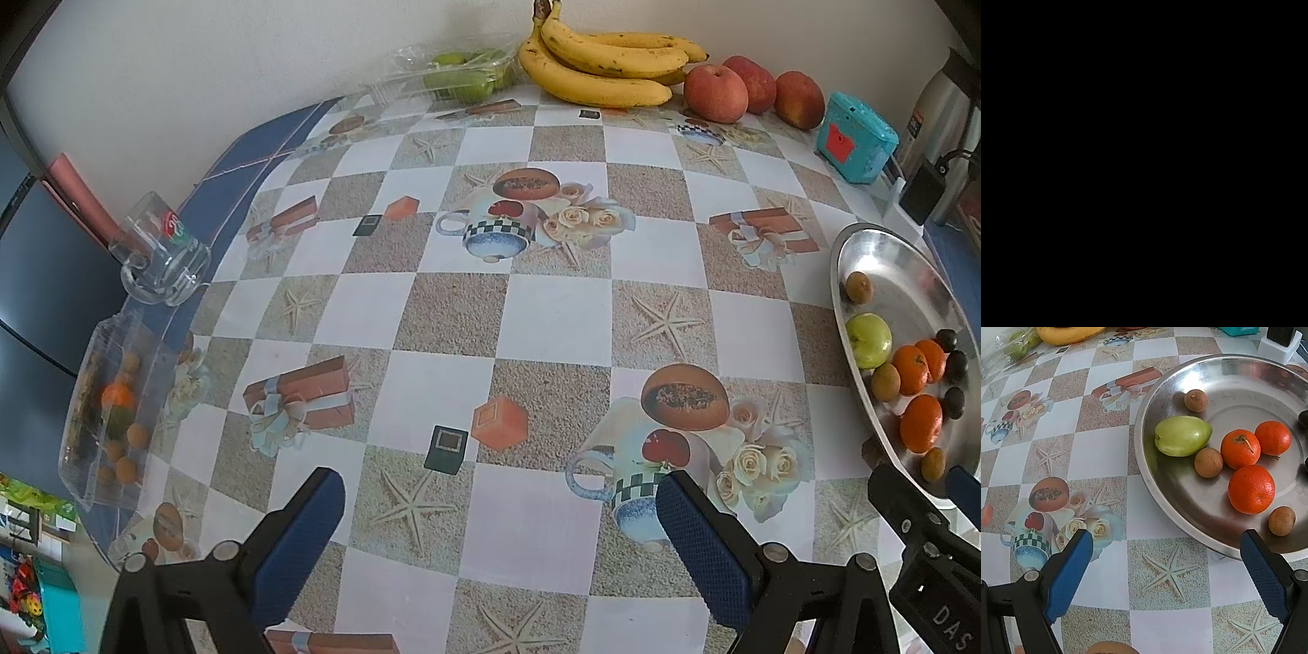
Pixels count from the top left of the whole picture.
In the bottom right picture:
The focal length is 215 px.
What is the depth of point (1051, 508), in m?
0.20
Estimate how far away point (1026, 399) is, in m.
0.28
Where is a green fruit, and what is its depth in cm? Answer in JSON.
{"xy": [1184, 435], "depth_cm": 18.2}
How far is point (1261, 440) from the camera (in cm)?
18.4
